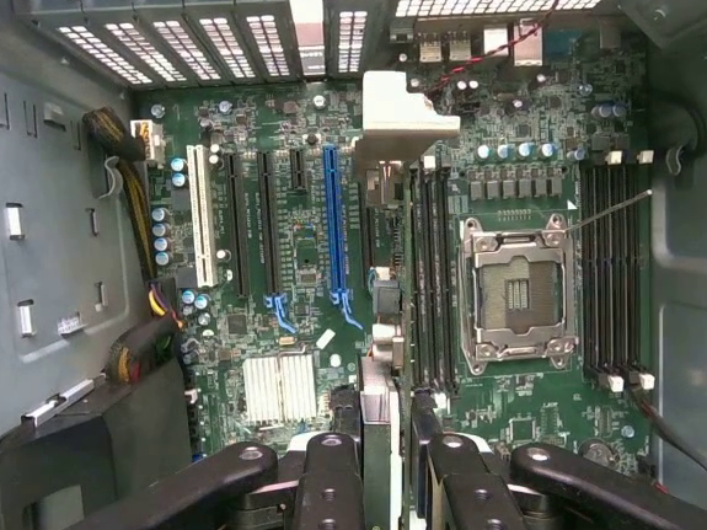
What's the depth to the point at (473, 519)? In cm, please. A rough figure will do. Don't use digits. Eight centimetres.
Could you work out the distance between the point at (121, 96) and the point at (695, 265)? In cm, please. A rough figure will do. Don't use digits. Thirty-six centimetres.
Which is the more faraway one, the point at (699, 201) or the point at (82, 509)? The point at (699, 201).
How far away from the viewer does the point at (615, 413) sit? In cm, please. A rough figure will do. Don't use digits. Thirty-three centimetres.
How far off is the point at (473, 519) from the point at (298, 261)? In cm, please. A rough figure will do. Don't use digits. Twenty-four centimetres.
